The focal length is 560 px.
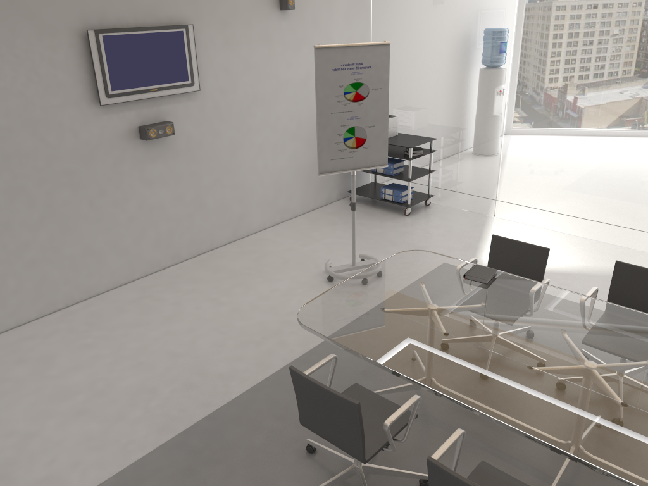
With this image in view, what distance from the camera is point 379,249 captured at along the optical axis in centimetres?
589

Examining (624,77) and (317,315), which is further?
(624,77)

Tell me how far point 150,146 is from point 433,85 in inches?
135

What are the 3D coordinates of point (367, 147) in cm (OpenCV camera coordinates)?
(38, -83, 490)

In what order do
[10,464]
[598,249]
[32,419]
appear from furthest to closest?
1. [598,249]
2. [32,419]
3. [10,464]

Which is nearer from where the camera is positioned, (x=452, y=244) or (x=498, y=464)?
(x=498, y=464)

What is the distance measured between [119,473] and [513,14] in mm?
5495

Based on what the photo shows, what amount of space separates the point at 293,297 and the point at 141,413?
175 cm

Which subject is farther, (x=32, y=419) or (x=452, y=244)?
(x=452, y=244)

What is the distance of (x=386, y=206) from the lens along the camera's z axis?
7125 millimetres

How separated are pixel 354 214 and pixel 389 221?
64.4 inches

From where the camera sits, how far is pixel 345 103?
4.68 meters

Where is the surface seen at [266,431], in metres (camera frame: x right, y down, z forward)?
(-0.35, 1.15, 3.42)

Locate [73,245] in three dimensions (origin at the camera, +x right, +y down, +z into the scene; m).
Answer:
(-2.16, 0.02, 4.83)

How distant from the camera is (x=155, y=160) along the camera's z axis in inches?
205

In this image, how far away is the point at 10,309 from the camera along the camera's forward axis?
456cm

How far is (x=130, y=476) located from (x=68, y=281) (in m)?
2.31

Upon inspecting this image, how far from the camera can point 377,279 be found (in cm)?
367

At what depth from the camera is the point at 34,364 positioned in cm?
413

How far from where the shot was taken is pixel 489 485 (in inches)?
97.0

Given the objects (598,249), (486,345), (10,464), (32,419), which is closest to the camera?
(486,345)

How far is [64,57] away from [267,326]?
2658 millimetres

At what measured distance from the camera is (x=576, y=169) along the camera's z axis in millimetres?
5873
